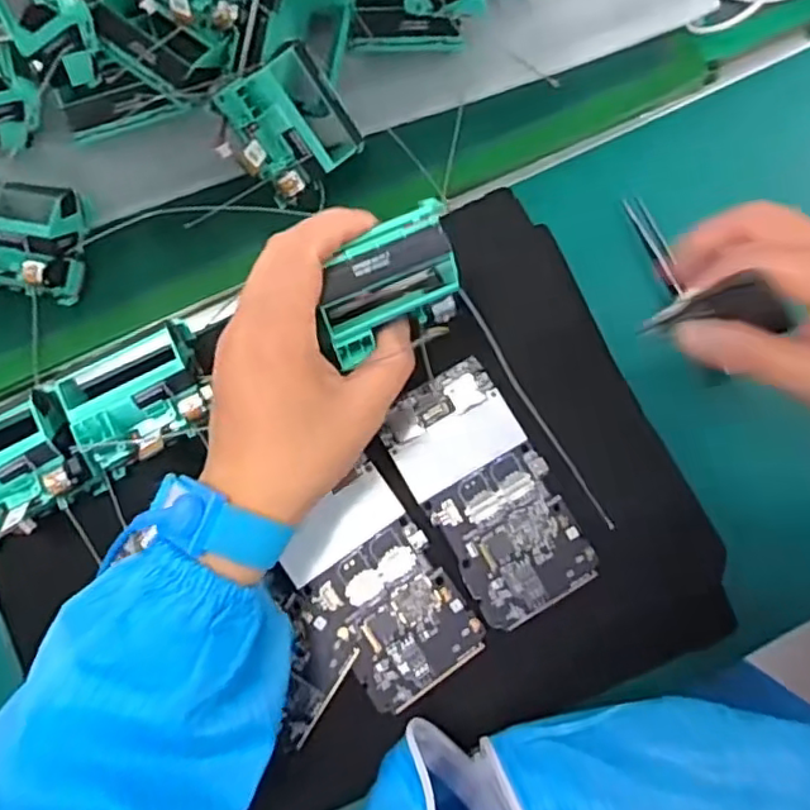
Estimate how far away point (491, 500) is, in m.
0.372
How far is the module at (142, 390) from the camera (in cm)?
37.8
